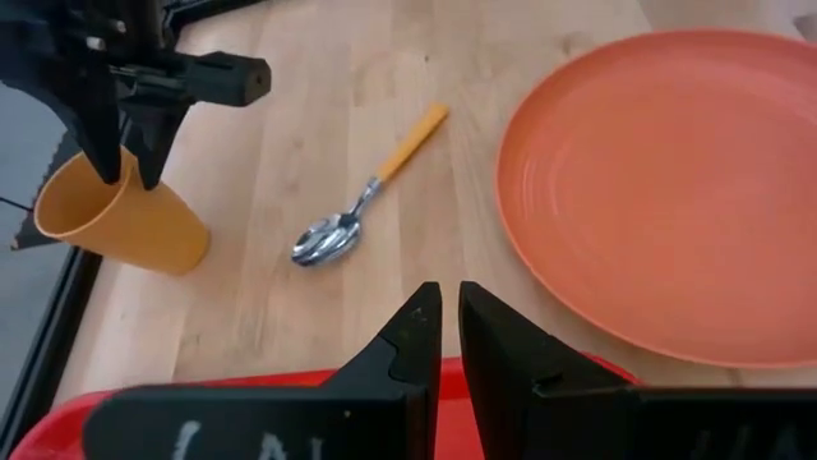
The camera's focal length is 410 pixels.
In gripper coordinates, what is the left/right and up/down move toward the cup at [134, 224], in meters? 0.21 meters to the left, 0.04 meters down
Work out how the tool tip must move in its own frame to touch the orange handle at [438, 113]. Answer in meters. 0.01 meters to the right, 0.03 meters up, 0.29 meters forward
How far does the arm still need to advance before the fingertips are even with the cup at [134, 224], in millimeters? 186 millimeters
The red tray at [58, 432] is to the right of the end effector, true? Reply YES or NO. NO
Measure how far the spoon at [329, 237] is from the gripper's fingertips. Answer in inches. 9 inches
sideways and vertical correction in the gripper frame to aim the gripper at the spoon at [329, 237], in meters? 0.08 meters to the left, 0.06 meters down
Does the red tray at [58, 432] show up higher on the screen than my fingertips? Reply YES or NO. NO
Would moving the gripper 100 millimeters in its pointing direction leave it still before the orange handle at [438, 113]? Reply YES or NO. YES
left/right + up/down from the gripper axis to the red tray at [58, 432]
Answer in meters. 0.28 meters to the left, 0.19 meters down
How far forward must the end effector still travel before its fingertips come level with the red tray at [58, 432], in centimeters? 14 centimeters
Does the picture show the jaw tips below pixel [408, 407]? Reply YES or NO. NO
